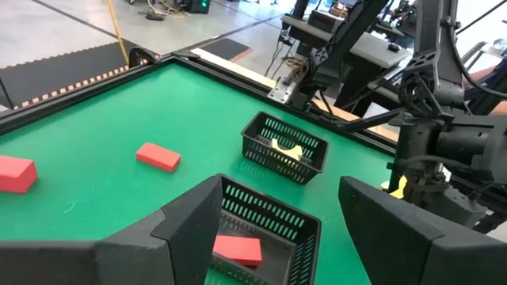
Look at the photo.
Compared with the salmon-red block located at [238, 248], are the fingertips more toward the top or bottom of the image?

The fingertips are closer to the top edge than the salmon-red block located at [238, 248].

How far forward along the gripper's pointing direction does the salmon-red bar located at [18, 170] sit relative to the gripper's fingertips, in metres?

It's 0.18 m.

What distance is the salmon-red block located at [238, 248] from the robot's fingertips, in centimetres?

25 cm, roughly.

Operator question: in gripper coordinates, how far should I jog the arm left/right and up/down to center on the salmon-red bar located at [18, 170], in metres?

Shift 0.29 m to the left and 0.08 m down.

